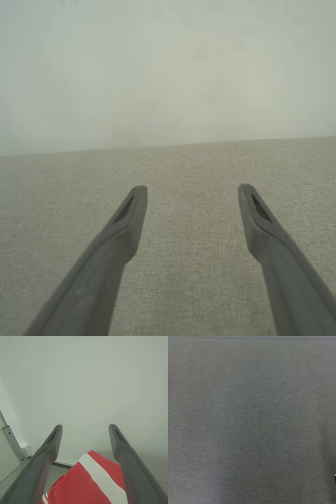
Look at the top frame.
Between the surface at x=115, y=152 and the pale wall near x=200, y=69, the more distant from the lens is the pale wall near x=200, y=69.
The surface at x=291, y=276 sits 5.9 cm from the camera.
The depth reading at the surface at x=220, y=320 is 13.1 cm.
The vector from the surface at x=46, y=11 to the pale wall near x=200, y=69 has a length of 31.9 cm.
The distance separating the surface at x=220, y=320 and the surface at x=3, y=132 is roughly 72.9 cm.
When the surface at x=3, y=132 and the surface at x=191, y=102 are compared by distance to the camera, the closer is the surface at x=191, y=102.
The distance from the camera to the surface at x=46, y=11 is 48.9 cm.
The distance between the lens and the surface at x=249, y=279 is 14.6 cm.
